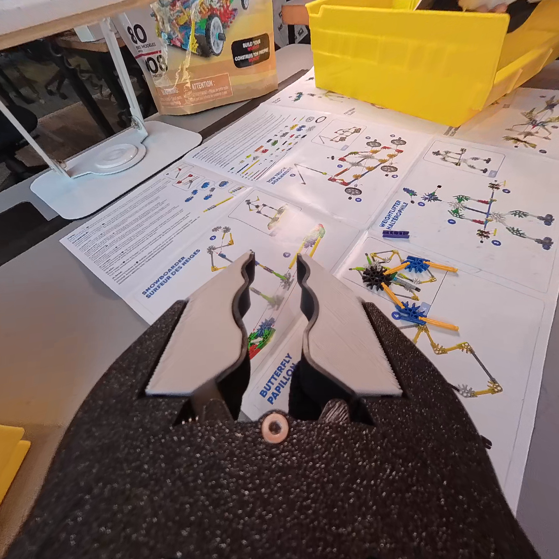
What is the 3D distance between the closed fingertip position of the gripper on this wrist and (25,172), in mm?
2069

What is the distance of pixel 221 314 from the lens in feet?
0.292

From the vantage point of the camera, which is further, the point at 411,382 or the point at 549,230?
the point at 549,230

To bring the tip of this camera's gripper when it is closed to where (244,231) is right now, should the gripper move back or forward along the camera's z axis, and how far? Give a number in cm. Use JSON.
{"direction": "forward", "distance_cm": 9.3}

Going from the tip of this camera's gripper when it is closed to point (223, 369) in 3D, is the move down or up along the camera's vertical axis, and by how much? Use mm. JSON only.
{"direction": "down", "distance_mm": 41}

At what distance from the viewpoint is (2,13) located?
0.197 m

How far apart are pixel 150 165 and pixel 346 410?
1.311 ft

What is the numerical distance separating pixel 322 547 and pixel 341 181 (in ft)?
0.953

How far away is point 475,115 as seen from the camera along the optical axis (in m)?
0.318

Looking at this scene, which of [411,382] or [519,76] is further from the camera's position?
[519,76]

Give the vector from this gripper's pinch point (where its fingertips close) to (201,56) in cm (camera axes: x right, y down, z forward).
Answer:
(-12.5, -34.4, 22.4)

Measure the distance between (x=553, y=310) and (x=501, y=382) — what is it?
7.4 cm

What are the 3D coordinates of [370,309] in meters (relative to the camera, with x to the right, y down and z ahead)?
(0.036, 0.012, 0.092)

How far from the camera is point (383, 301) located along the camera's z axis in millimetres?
185

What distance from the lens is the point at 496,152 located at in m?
0.270

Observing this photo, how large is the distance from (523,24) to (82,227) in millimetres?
659

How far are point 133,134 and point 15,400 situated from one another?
401 millimetres

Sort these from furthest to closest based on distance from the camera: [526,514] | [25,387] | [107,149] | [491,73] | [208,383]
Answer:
1. [107,149]
2. [491,73]
3. [25,387]
4. [526,514]
5. [208,383]

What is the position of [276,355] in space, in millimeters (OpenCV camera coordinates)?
(-2, 55, 171)

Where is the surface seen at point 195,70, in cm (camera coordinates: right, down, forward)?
(-13.9, -34.5, 38.7)

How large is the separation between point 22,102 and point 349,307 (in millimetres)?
4664

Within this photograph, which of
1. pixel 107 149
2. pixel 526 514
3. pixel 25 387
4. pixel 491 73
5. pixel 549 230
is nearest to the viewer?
pixel 526 514

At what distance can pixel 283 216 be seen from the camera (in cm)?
25.1

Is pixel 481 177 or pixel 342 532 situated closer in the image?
pixel 342 532

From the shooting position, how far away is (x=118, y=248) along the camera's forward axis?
0.816ft

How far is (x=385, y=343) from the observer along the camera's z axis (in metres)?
0.078

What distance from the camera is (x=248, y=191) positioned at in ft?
0.925
